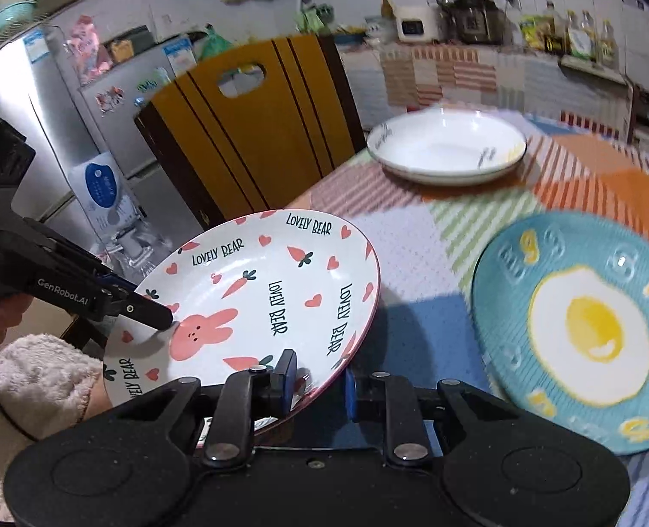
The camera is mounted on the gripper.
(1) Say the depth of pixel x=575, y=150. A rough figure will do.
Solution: Approximately 0.34 m.
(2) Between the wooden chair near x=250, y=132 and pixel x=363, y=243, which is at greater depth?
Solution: The wooden chair near x=250, y=132.
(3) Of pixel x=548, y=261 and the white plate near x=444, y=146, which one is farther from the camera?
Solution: The white plate near x=444, y=146.
